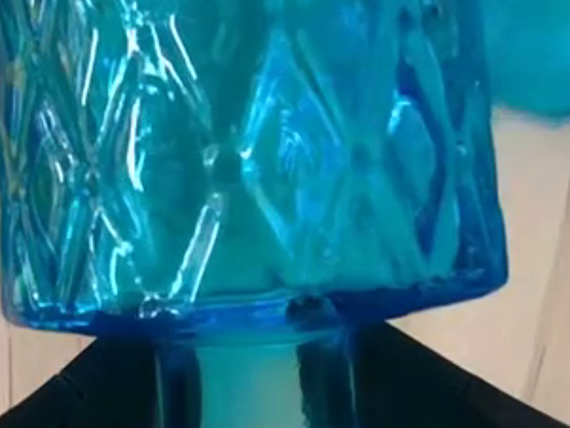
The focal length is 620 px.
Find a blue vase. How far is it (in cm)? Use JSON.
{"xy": [239, 86], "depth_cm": 6.6}
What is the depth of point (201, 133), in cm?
6.6
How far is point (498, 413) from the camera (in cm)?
6.5
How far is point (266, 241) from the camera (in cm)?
6.6
